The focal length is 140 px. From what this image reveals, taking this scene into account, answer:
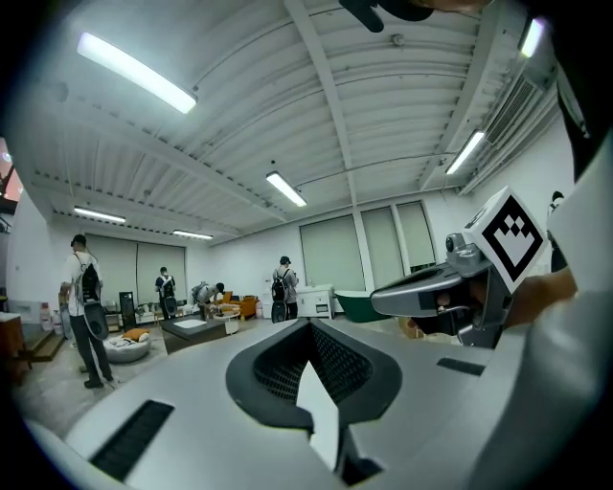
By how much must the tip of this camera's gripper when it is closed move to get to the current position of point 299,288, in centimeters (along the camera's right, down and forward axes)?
(-21.9, 99.3, 356.7)

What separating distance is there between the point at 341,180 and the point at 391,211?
5.636ft

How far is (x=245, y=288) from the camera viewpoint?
4.38 metres

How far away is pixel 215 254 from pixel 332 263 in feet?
14.05

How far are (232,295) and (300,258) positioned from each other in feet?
9.12

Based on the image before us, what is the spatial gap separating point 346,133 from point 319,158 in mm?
680

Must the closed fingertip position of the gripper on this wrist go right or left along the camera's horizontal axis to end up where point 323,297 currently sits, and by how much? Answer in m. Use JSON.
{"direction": "right", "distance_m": 0.354}

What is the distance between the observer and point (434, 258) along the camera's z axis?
117.11 inches

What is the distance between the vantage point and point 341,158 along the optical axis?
2132 millimetres

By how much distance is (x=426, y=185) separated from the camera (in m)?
2.97

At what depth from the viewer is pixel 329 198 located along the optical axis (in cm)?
348.1

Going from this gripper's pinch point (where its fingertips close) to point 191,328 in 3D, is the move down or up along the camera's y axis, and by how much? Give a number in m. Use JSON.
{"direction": "down", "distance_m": 0.784}

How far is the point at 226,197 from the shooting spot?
267.0 cm

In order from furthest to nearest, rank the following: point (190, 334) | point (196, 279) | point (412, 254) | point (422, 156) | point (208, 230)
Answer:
point (196, 279)
point (208, 230)
point (412, 254)
point (422, 156)
point (190, 334)

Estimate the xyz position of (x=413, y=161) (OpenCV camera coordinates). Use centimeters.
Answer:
(211.8, -175.0, 226.4)

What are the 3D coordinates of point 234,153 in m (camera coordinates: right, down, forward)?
(-1.020, -1.325, 1.684)

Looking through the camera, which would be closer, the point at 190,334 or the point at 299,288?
the point at 190,334

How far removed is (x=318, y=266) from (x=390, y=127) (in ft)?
10.80

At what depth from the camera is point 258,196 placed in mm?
2890

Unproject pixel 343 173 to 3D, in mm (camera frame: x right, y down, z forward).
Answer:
(671, -1399, 2492)

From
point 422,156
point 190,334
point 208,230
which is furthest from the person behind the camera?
point 208,230

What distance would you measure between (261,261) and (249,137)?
11.142ft

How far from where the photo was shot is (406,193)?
3.21 meters

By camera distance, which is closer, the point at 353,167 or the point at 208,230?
the point at 353,167

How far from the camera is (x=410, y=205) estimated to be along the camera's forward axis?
3322mm

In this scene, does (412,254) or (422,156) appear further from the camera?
(412,254)

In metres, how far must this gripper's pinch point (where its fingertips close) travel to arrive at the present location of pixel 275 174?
2.11
